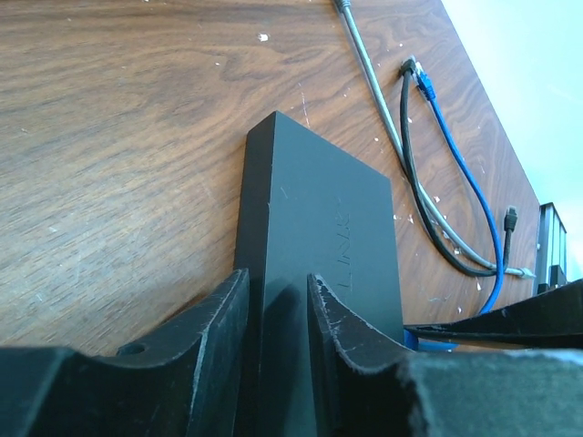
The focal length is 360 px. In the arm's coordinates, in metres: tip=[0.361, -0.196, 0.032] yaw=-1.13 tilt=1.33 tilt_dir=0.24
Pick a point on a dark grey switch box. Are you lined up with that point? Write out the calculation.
Dark grey switch box: at (316, 209)
Spot straight below the gripper: (277, 279)
Error right in the image ≈ 0.020 m
Error up in the image ≈ 0.038 m
Image right, in the arm's axes = (cos(yaw), sin(yaw)) = (cos(-1.13), sin(-1.13)) = (0.427, -0.904)
Image up, in the arm's axes = (-sin(yaw), cos(yaw)) = (0.904, 0.427)
Move = error right × image right + error up × image up = 0.020 × (0.427, -0.904) + 0.038 × (0.904, 0.427) = (0.043, -0.002) m
New position = tip + move = (0.361, -0.196) + (0.043, -0.002) = (0.404, -0.198) m
Distance to move = √(0.043² + (-0.002)²) = 0.043 m
Lined up (within 0.02 m)? 0.043 ≥ 0.02, so no
